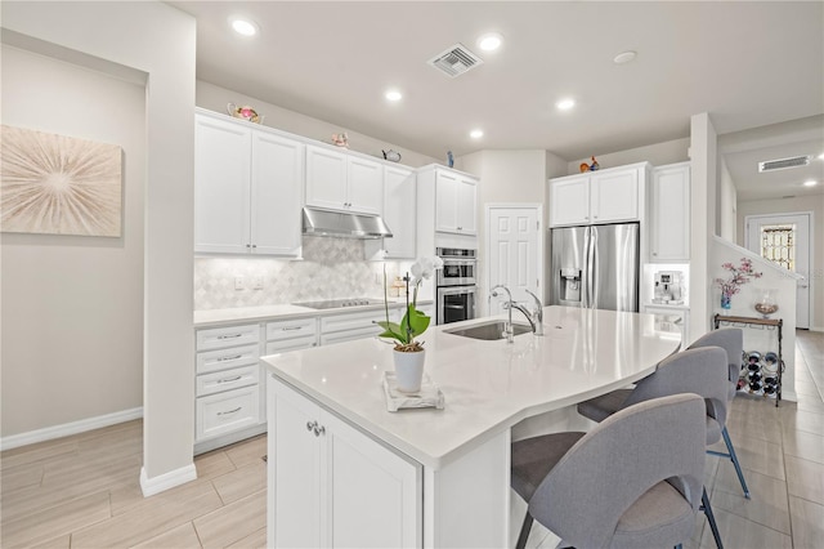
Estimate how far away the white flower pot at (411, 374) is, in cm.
105.0
